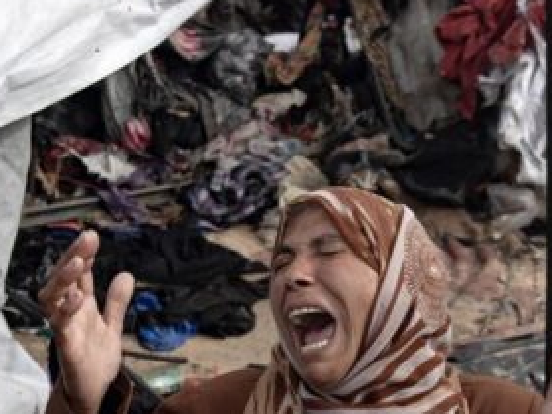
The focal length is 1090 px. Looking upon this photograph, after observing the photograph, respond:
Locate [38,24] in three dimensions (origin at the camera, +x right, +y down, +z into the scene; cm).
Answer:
(-74, -57, 359)

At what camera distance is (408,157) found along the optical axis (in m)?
7.63

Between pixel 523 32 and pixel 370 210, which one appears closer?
pixel 370 210

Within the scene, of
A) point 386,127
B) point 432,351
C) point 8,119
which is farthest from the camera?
point 386,127

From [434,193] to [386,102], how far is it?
57.4 inches

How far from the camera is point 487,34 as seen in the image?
722 cm

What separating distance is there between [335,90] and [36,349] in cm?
412

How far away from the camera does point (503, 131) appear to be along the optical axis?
22.7 ft

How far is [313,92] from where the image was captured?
8.84 meters

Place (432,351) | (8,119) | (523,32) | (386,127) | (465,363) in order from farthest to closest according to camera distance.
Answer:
(386,127), (523,32), (465,363), (8,119), (432,351)

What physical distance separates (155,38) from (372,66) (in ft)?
15.3

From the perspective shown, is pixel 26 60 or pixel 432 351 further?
pixel 26 60

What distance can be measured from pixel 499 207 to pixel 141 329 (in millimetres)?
2578

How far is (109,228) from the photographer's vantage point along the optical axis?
6819 millimetres

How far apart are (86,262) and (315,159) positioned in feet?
21.4

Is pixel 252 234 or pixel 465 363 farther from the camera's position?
pixel 252 234

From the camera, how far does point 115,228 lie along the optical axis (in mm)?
6811

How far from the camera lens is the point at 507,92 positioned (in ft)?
23.0

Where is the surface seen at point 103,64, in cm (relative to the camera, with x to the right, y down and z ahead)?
(-57, -47, 376)

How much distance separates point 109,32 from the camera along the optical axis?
12.5 feet

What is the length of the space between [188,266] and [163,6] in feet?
8.05

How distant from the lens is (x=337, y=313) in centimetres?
181

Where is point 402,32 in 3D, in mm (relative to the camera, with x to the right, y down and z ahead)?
(982, -1344, 8410)
